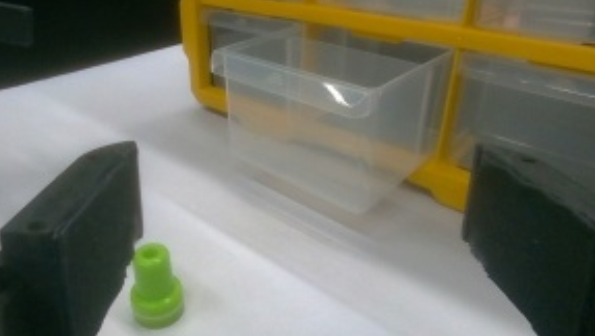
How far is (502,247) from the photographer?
8.5 cm

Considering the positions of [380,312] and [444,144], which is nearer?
[380,312]

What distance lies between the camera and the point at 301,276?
10.27 inches

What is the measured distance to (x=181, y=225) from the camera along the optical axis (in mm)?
293

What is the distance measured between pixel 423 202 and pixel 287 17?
175 mm

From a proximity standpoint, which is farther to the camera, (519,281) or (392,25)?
(392,25)

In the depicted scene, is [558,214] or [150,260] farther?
[150,260]

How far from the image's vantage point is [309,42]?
0.326 meters

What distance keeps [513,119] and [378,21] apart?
10.7 centimetres

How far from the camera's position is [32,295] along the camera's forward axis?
0.064 m

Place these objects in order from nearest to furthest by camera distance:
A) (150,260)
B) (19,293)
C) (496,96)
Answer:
1. (19,293)
2. (150,260)
3. (496,96)

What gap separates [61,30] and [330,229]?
0.456m

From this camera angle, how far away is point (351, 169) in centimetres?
25.9

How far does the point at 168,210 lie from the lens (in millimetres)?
308

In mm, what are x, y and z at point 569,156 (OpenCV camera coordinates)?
(156, -7, 274)

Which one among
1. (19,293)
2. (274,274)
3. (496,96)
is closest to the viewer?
(19,293)

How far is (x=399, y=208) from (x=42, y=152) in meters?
0.294

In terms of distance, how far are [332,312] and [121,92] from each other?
1.230 ft

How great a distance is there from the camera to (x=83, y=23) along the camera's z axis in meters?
0.559

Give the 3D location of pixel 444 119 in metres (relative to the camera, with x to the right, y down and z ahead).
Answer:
(0.098, -0.033, 0.309)

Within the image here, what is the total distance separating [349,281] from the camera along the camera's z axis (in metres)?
0.260

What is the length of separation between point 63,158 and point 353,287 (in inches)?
10.19

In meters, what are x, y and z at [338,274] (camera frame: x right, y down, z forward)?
(0.023, 0.060, 0.264)
